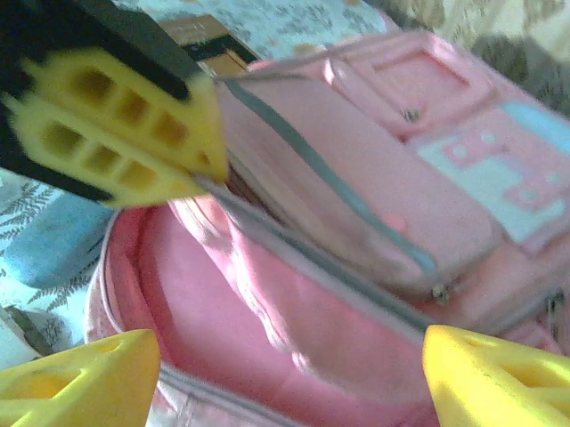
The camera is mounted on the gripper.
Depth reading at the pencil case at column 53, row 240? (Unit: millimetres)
276
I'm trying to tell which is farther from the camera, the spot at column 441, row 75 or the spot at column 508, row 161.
spot at column 441, row 75
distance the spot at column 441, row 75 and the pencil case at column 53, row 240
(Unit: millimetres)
390
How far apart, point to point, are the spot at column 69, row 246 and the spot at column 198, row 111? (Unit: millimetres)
233
